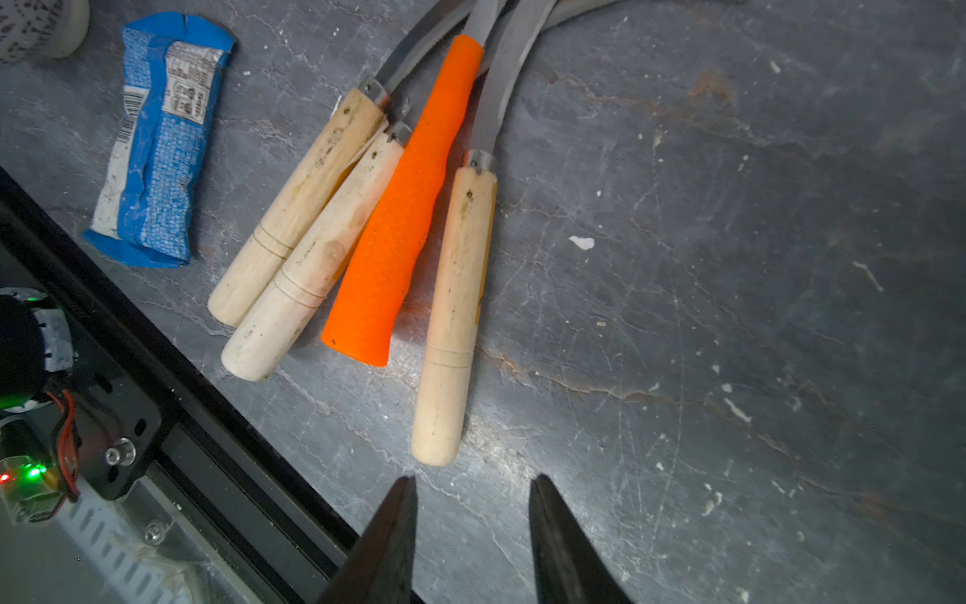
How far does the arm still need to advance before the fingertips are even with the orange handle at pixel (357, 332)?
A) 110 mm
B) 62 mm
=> B
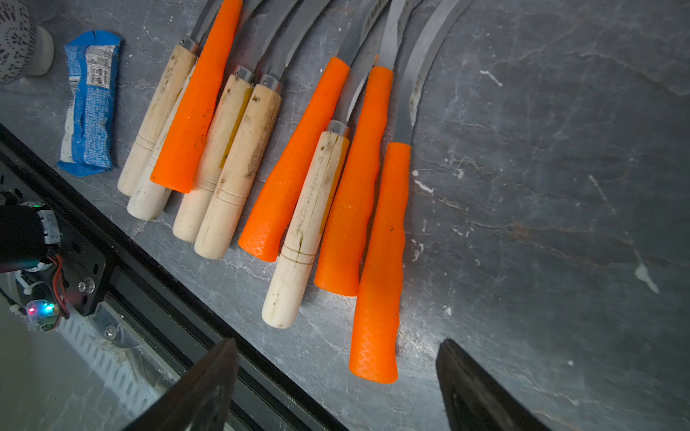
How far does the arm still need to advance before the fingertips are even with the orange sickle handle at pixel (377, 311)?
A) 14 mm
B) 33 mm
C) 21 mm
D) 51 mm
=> D
